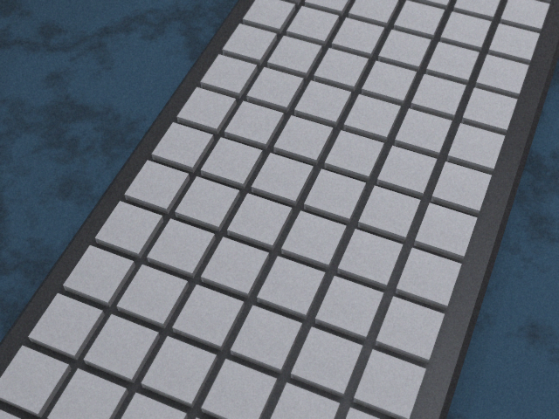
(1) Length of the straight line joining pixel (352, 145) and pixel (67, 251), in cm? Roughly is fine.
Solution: approx 10 centimeters
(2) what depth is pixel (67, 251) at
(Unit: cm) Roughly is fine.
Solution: Pixel (67, 251) sits about 25 centimeters away.
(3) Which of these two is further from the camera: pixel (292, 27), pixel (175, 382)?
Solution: My answer is pixel (292, 27).
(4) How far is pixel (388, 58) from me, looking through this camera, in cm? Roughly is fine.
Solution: I'd say 30 centimeters.
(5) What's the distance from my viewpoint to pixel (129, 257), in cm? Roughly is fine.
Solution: I'd estimate 25 centimeters.
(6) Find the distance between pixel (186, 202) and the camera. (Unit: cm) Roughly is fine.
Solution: The camera is 26 centimeters from pixel (186, 202).
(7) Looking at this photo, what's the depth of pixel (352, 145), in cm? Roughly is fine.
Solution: That's 27 centimeters.
